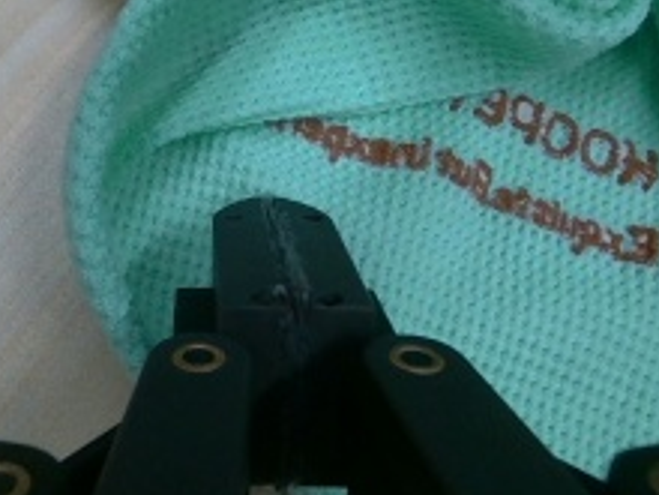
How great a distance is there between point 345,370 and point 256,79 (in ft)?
0.155

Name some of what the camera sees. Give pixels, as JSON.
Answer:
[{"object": "mesh", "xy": [474, 79]}]

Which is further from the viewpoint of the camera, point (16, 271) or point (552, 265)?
point (552, 265)

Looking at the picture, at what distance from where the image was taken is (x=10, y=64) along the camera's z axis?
11.0 centimetres

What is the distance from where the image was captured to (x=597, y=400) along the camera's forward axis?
0.104 m

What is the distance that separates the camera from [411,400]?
0.221 ft

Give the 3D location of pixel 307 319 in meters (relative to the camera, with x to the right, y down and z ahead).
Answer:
(-0.003, 0.008, 0.078)

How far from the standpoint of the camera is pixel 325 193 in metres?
0.101

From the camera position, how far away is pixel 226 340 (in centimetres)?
7.4

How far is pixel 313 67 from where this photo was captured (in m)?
0.103

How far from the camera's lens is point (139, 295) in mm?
91

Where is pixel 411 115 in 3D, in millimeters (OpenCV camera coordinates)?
(13, -21, 107)

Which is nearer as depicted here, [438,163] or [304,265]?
[304,265]

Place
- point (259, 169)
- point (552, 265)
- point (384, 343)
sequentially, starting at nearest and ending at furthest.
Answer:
point (384, 343) → point (259, 169) → point (552, 265)

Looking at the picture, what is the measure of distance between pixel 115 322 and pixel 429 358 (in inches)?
1.88

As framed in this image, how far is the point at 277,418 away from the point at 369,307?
0.056ft

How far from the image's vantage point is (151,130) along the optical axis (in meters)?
0.094
